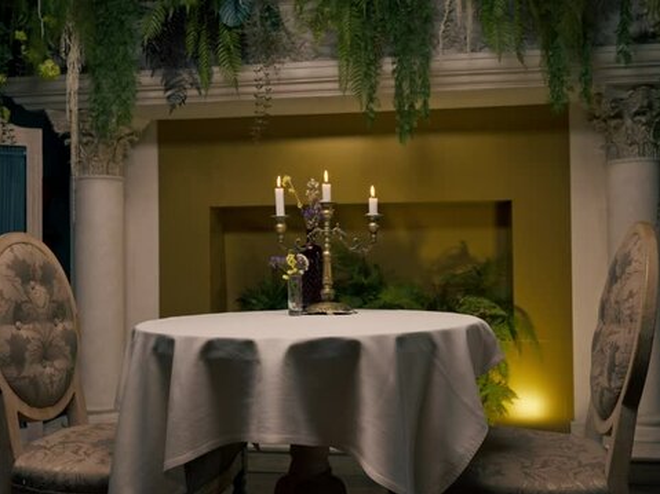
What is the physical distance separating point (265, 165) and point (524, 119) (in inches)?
56.9

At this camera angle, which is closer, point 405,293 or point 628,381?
point 628,381

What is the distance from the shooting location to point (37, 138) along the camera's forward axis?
4025mm

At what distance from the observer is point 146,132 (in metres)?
4.56

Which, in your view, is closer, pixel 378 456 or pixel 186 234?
pixel 378 456

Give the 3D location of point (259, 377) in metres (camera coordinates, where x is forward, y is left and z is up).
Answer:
(1.81, 0.16, -0.29)

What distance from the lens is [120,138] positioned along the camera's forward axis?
4315 millimetres

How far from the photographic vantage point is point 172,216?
462 centimetres

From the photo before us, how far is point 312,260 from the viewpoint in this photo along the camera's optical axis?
2570 mm

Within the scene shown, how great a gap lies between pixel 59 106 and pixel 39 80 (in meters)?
0.16

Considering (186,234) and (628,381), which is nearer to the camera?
(628,381)

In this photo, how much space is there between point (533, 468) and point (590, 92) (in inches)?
88.9

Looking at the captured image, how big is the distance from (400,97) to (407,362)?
211 centimetres

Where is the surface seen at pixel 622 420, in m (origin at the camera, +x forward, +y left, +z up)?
(1.90, -0.68, -0.41)

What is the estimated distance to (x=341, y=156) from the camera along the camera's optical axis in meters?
4.51

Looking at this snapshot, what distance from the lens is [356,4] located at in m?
3.63

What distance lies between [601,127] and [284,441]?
2.83 m

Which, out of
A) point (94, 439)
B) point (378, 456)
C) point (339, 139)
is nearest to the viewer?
point (378, 456)

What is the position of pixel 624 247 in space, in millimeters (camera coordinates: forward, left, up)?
(2169, -790, 0)

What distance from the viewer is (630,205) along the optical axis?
3.81 meters

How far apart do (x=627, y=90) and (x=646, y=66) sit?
0.53 feet

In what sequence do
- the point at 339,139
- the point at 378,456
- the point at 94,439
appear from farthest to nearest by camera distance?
1. the point at 339,139
2. the point at 94,439
3. the point at 378,456

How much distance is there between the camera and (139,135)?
14.7 feet
